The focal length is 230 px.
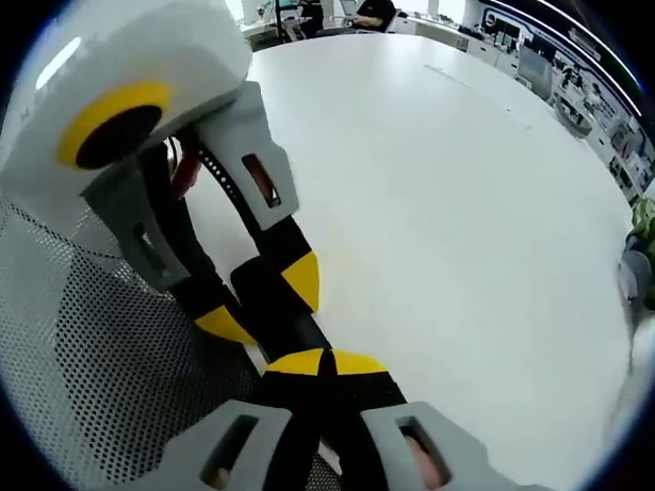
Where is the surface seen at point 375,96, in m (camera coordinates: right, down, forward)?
(0.075, -0.235, 0.291)

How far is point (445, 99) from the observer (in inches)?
11.66

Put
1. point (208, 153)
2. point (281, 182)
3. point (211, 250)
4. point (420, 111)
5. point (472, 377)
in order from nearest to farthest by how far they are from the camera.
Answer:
1. point (208, 153)
2. point (281, 182)
3. point (472, 377)
4. point (211, 250)
5. point (420, 111)

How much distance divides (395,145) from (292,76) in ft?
0.979

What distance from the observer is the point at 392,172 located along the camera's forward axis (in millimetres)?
209

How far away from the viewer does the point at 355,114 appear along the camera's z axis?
0.865ft

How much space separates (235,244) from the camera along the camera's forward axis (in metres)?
0.180

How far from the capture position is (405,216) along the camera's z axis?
185mm

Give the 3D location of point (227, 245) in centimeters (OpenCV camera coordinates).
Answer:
(-8.6, 0.0, 18.0)

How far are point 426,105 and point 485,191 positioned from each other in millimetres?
181

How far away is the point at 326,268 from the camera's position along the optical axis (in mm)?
167

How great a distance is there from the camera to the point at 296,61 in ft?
1.355

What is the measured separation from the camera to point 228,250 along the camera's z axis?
17.7 centimetres

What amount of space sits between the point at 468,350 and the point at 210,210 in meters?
0.258

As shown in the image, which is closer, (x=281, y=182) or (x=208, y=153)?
(x=208, y=153)

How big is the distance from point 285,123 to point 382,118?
128 millimetres

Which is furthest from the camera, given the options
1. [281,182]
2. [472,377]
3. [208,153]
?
[472,377]

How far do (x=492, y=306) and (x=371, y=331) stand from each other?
106 mm

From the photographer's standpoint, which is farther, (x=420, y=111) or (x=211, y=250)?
(x=420, y=111)

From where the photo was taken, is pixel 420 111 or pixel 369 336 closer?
pixel 369 336

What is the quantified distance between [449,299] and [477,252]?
0.177ft

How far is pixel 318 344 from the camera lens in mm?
130

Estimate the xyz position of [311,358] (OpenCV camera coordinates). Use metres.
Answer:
(-0.007, 0.049, 0.090)
